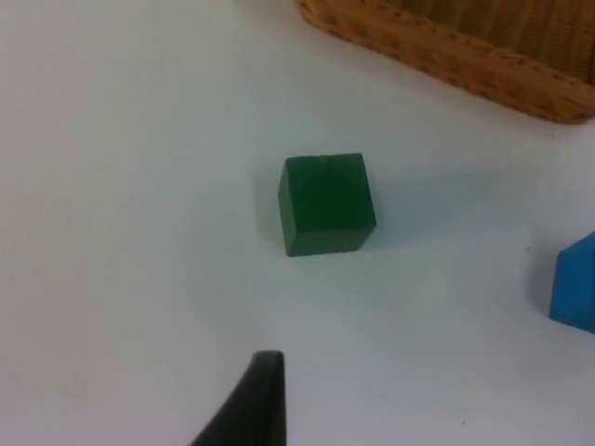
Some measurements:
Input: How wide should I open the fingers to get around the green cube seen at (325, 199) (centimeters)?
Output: 5.9
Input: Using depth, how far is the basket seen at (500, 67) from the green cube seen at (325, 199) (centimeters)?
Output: 15.0
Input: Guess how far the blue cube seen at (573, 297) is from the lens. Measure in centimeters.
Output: 35.7
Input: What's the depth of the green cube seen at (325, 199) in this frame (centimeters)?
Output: 33.6
